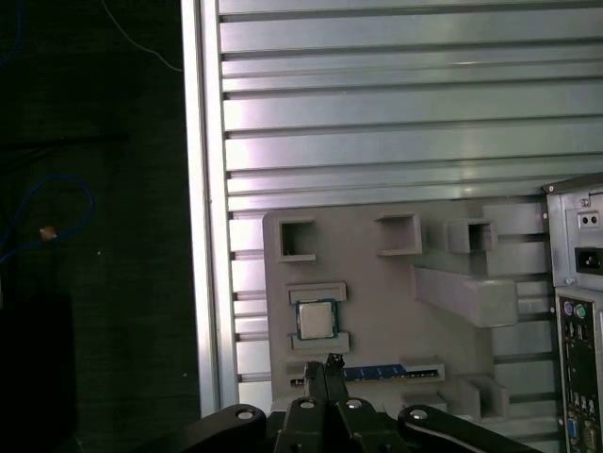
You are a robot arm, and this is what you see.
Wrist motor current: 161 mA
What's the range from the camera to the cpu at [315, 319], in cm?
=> 34.8
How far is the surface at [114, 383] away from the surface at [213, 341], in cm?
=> 104.8
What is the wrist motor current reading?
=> The wrist motor current is 161 mA.
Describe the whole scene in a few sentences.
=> A dark gripper reaches in over a grey fixture that holds a processor chip and a blue circuit board stick. The fixture sits on a ribbed metal table, with the back of a computer at the right edge. To the left of the table is a dark floor with a few cables on it.
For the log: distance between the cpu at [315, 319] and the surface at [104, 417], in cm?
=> 118.9
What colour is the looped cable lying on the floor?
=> The looped cable is blue.
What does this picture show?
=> It shows a robot gripper above a metal workbench with computer parts set out in a grey holder.
